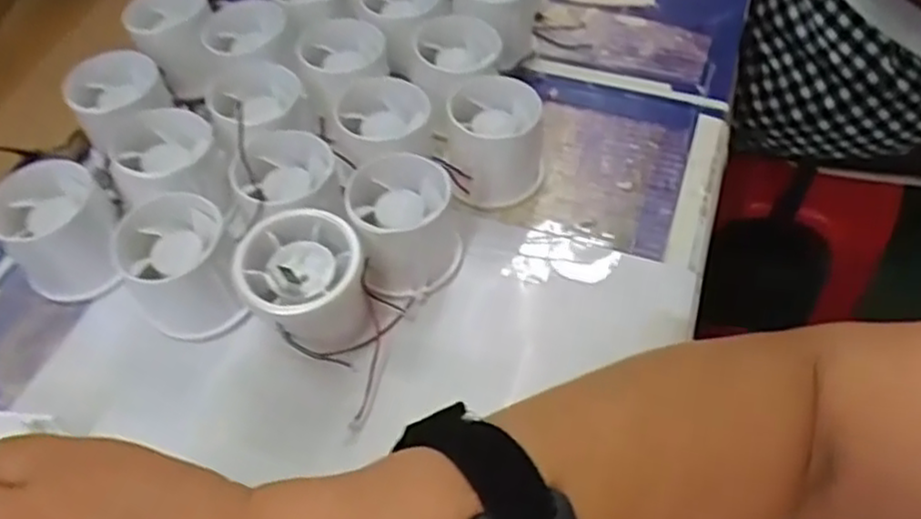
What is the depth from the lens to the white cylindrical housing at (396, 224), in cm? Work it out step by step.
Edges: (404, 152), (404, 296)
Real size across the view ≈ 7.2 cm
Size in pixels = 296 - 152 = 144 px
Focal length ≈ 720 px
Distance = focal length · real size / size in pixels = 720 · 7.2 / 144 = 36.0 cm
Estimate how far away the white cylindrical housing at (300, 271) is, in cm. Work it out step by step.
Edges: (313, 208), (313, 351)
Real size across the view ≈ 6.7 cm
Size in pixels = 351 - 208 = 143 px
Distance = focal length · real size / size in pixels = 720 · 6.7 / 143 = 33.7 cm
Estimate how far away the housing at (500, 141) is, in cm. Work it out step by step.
Edges: (494, 75), (494, 208)
Real size across the view ≈ 7.4 cm
Size in pixels = 208 - 75 = 133 px
Distance = focal length · real size / size in pixels = 720 · 7.4 / 133 = 40.1 cm
